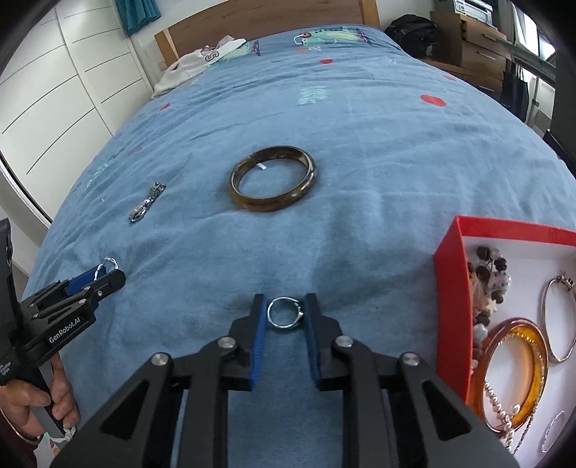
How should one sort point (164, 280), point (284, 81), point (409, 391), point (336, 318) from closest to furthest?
point (409, 391) → point (336, 318) → point (164, 280) → point (284, 81)

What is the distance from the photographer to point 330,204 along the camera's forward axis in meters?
0.15

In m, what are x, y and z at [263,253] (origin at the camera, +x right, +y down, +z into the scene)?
(-0.013, 0.007, 0.138)

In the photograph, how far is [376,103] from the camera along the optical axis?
0.789 ft

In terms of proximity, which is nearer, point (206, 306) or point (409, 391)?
point (409, 391)

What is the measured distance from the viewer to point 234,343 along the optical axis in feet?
0.25

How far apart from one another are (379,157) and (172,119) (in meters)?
0.45

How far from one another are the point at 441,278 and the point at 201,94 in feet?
2.17

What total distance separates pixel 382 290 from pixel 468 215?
0.10 metres

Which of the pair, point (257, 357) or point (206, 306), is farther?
point (206, 306)

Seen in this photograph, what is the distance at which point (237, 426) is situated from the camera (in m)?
0.09

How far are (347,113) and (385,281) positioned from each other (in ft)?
0.72

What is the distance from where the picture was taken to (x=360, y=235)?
0.13m

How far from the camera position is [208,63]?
0.83 metres

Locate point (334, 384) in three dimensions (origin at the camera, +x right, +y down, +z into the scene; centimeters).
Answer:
(1.7, 5.0, 6.5)

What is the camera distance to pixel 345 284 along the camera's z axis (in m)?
0.11

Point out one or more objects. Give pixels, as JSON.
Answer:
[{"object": "small ring", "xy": [285, 312]}]

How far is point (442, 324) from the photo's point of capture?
8.5 cm
